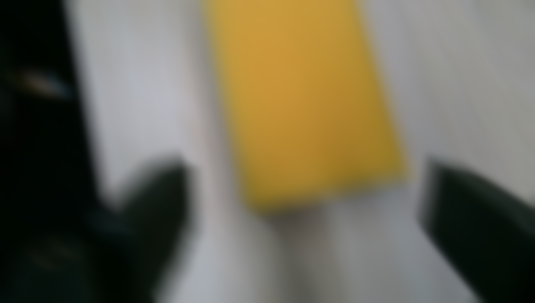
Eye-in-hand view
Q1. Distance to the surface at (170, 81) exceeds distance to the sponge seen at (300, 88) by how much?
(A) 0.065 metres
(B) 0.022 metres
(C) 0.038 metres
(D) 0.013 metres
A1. (C)

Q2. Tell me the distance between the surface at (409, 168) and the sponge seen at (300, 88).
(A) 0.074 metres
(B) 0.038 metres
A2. (A)

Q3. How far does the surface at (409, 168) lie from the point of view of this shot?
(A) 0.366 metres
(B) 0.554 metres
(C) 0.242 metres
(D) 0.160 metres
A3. (D)

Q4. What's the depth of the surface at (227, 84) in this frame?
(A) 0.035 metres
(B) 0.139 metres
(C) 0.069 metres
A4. (B)

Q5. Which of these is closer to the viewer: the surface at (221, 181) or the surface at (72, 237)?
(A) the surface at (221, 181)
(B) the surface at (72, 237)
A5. (A)

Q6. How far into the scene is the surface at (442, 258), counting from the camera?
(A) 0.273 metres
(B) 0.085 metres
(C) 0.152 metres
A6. (C)

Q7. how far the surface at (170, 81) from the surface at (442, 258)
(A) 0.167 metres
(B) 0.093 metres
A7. (A)

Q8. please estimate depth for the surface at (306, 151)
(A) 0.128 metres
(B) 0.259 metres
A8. (A)

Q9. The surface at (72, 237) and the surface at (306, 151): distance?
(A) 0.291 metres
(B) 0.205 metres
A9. (B)

